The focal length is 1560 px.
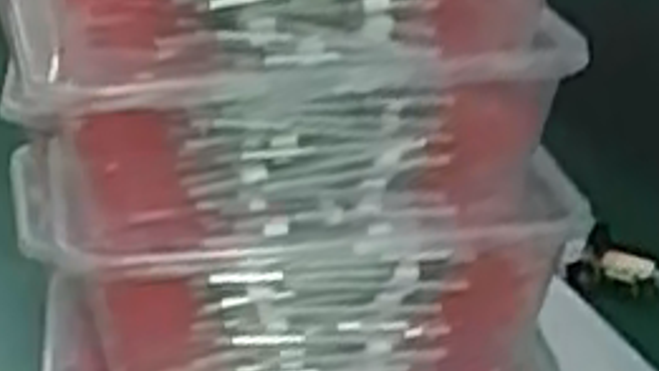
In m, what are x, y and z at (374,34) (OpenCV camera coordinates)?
(0.013, -0.044, 0.454)

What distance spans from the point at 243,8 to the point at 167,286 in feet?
0.29

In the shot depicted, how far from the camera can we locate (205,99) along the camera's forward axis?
0.44 meters

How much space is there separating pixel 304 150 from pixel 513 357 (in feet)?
0.36

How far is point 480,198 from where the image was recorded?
0.49 meters

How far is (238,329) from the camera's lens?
486 millimetres

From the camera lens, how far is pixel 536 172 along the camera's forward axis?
1.629 ft

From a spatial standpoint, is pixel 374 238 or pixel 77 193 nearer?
pixel 374 238

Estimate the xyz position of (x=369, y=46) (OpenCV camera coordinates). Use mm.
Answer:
(12, -40, 455)

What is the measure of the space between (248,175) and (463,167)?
0.221 ft

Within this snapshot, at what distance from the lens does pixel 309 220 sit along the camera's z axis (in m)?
0.48

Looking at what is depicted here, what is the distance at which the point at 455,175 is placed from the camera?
1.583 ft

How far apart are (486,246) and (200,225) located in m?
0.09

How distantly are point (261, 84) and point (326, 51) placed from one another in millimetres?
21

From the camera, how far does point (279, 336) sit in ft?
1.59

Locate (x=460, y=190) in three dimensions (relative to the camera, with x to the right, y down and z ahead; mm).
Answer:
(41, 2, 488)

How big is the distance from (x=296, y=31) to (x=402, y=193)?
0.07 m

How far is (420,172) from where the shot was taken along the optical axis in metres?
0.48

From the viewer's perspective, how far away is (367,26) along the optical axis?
1.481ft

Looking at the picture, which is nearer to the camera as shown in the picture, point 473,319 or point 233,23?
point 233,23
